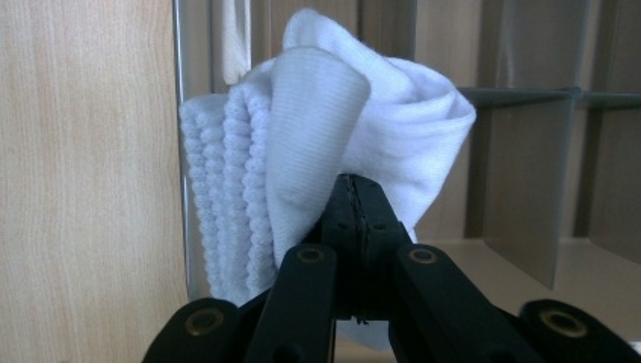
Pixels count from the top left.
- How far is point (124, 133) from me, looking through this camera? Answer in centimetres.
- About 16.3 centimetres.
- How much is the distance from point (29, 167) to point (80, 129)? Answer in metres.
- About 0.033 metres.
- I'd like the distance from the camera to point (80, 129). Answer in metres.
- About 0.160 metres.
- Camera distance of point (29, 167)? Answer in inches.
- About 6.4 inches.
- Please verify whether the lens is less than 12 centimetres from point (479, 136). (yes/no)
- No.
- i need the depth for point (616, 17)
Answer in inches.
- About 6.6 inches.
